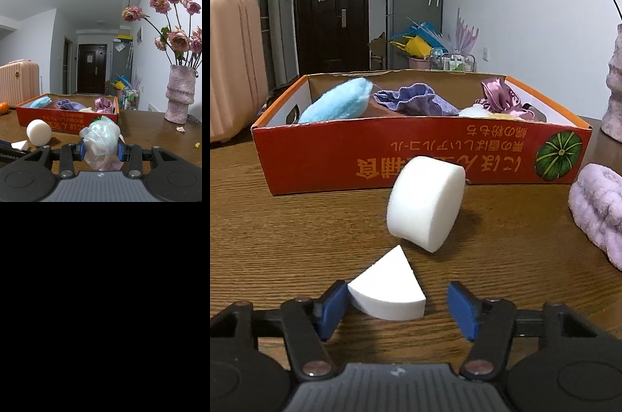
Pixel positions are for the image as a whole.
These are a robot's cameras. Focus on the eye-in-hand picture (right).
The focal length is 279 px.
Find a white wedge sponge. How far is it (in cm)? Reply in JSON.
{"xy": [388, 290], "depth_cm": 15.0}
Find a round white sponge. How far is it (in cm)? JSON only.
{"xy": [425, 203], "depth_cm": 16.3}
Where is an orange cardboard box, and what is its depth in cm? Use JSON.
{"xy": [363, 149], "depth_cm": 22.8}
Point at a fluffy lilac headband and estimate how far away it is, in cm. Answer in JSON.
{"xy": [605, 213], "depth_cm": 17.9}
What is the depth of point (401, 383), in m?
0.055
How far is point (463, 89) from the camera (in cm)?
41.4
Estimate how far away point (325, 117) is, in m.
0.233
